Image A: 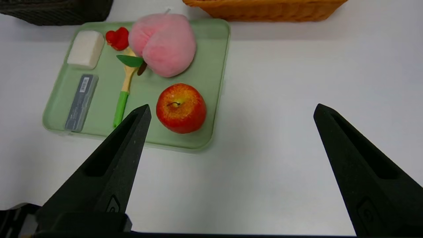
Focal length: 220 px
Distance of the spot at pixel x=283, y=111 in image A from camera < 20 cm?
No

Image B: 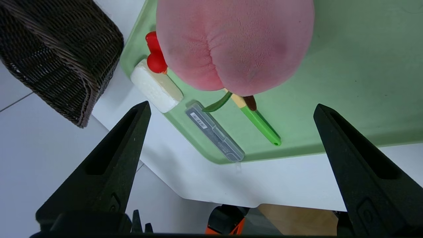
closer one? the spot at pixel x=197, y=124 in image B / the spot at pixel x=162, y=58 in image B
The spot at pixel x=162, y=58 in image B

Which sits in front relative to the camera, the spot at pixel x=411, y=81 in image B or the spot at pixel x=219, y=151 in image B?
The spot at pixel x=411, y=81 in image B

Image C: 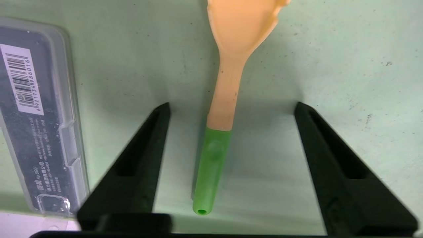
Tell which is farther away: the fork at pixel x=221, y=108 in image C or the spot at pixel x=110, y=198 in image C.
The fork at pixel x=221, y=108 in image C

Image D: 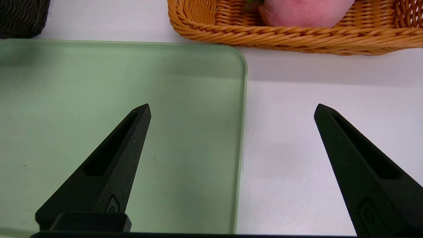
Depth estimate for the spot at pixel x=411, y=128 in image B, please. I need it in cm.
19.7 cm

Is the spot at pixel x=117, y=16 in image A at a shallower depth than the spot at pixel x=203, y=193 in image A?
No

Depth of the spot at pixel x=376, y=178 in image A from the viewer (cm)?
7.7 cm

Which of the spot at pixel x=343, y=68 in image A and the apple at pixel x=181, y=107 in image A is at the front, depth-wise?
The apple at pixel x=181, y=107 in image A

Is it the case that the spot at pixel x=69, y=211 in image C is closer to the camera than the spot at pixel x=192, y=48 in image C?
No

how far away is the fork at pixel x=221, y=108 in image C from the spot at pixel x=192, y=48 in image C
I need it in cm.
3.7 cm

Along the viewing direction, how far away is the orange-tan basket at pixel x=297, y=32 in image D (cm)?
19.9 cm

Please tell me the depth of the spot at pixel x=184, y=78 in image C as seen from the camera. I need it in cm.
12.5 cm

